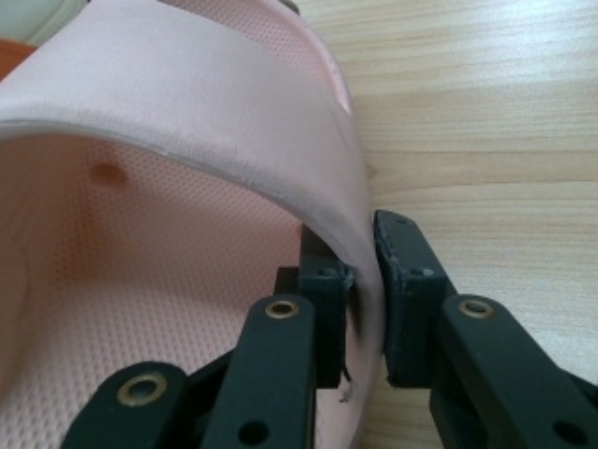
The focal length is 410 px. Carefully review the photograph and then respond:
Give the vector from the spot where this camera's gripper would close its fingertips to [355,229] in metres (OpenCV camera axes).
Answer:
(-0.004, -0.005, -0.030)

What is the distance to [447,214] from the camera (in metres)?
0.148

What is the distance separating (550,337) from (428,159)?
0.253 ft

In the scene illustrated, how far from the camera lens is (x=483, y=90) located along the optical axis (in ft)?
0.541

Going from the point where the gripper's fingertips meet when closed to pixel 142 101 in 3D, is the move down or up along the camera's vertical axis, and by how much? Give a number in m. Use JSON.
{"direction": "up", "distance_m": 0.029}

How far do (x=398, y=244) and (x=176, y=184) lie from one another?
109 mm

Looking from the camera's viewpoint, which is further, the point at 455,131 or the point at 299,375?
the point at 455,131

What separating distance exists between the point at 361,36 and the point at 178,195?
0.123m

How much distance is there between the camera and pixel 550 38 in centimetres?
16.4

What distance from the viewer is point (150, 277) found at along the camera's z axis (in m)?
0.156

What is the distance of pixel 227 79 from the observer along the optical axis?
88 millimetres

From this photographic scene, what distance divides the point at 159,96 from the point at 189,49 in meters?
0.020

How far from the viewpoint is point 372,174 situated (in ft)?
0.549

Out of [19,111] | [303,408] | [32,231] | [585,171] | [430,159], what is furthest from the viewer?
[430,159]

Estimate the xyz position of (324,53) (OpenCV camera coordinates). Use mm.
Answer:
(11, -74, 176)

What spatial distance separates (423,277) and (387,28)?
0.168m

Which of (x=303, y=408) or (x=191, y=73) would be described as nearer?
(x=303, y=408)

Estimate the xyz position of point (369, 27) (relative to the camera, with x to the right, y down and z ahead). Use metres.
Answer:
(0.036, -0.102, 0.207)

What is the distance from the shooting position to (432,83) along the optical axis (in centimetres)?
17.6

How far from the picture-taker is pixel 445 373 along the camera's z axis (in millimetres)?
73

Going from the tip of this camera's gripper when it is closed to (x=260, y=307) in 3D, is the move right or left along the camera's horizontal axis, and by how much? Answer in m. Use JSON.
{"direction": "left", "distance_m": 0.022}

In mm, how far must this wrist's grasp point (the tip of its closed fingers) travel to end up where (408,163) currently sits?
67

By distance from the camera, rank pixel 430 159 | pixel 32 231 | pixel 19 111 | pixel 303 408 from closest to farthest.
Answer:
pixel 303 408 → pixel 19 111 → pixel 32 231 → pixel 430 159

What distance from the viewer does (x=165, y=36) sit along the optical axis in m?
0.092

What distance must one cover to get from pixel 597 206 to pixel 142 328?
159 mm

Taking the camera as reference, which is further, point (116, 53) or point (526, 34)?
point (526, 34)

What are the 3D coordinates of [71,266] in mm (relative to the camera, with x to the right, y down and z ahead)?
(-75, 14, 139)
